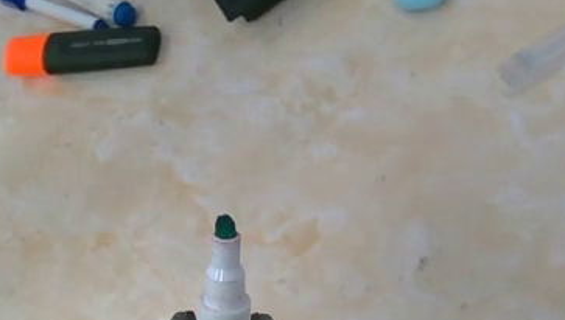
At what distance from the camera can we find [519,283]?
0.894 feet

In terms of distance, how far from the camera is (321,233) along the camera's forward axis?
0.313 meters

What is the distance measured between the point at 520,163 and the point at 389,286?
0.251 ft

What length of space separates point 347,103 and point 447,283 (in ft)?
0.338

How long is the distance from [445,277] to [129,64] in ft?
0.717

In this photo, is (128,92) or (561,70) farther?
(128,92)

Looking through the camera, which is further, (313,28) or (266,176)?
(313,28)

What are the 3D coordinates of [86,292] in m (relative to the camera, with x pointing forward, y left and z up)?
(0.347, 0.104, -0.071)

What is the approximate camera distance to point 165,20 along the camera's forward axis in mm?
406

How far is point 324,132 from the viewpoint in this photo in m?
0.335

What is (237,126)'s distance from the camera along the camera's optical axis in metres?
0.356

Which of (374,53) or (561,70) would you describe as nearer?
(561,70)

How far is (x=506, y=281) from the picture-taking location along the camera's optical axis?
0.900ft

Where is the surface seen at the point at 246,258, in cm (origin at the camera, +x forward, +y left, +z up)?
(32.1, 1.8, -4.8)

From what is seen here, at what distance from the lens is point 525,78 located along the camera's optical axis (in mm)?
305

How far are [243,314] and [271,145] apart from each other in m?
0.231

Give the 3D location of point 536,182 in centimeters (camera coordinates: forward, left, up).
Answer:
(28.8, -10.6, -1.0)

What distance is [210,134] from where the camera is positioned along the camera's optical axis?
0.360 metres

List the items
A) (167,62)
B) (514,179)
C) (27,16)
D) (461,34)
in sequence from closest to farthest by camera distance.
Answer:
(514,179) → (461,34) → (167,62) → (27,16)

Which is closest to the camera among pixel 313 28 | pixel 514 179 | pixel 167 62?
pixel 514 179

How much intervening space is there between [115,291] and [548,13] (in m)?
0.247

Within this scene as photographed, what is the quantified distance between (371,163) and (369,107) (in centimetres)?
2.9

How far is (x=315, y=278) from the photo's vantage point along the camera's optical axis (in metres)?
0.305
